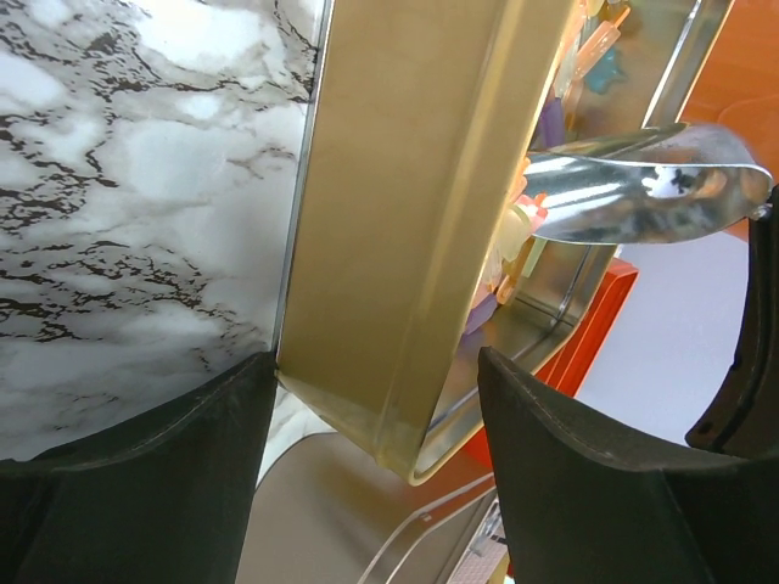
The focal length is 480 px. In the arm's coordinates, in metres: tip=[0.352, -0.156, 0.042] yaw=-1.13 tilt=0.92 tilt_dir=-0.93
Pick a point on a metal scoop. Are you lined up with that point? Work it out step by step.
Metal scoop: at (679, 181)
Going straight down, the gripper lands at: (312, 322)
Gap right in the image ≈ 0.109 m
Gap up in the image ≈ 0.032 m
Image right, in the arm's axes = (cos(yaw), sin(yaw)) = (cos(-1.13), sin(-1.13)) = (0.427, -0.904)
Image up, in the arm's axes = (-sin(yaw), cos(yaw)) = (0.904, 0.427)
Move = gap right * image right + gap up * image up = 0.109 * (0.427, -0.904) + 0.032 * (0.904, 0.427) = (0.075, -0.085) m
Goal = tip + move = (0.352, -0.156) + (0.075, -0.085) = (0.427, -0.241) m
Length of the move = sqrt(0.075^2 + (-0.085)^2) = 0.113 m
Lined up (within 0.02 m)? 0.113 >= 0.02, so no
